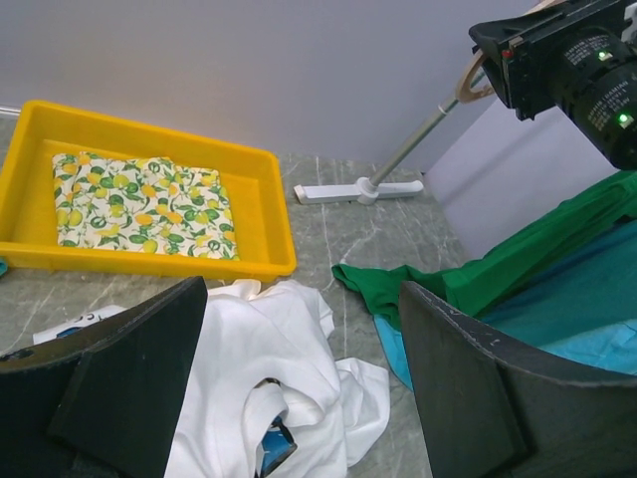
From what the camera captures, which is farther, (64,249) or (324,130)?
(324,130)

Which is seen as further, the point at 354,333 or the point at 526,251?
the point at 354,333

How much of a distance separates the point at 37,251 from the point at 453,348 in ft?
1.551

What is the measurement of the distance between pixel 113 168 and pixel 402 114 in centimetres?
57.5

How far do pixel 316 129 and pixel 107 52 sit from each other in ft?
1.277

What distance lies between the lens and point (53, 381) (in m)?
0.065

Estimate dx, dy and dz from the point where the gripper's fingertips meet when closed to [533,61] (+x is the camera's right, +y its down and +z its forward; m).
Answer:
(0.182, -0.164, 0.163)

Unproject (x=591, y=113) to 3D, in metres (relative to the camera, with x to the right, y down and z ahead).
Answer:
(0.193, -0.090, 0.271)

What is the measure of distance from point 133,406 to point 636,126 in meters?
0.311

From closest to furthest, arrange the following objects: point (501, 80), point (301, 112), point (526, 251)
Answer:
1. point (501, 80)
2. point (526, 251)
3. point (301, 112)

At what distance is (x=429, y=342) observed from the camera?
11.0 centimetres

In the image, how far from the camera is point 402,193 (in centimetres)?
90.7

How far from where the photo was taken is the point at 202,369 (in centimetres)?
37.6

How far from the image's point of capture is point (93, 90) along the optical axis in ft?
1.923

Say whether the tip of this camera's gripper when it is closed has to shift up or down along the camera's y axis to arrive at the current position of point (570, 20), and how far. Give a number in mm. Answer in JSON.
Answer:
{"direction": "up", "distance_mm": 187}

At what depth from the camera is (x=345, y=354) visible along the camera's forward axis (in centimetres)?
60.7

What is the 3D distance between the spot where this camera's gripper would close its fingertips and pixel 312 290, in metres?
0.398

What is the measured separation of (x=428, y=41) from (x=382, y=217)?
1.140 ft

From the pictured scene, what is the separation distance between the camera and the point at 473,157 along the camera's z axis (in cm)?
94.0

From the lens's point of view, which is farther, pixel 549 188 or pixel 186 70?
pixel 549 188

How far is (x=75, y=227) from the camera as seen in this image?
0.485 m

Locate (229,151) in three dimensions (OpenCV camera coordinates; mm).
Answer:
(-149, -153, 664)

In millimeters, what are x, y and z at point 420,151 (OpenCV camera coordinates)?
(258, -224, 971)

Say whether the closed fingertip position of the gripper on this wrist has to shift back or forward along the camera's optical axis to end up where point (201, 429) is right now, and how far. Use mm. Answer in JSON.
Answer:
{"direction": "forward", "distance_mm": 183}

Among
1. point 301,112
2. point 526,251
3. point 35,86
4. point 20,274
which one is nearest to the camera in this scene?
point 526,251

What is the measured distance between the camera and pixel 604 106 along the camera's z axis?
261 mm

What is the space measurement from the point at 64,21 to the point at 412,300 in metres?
0.597
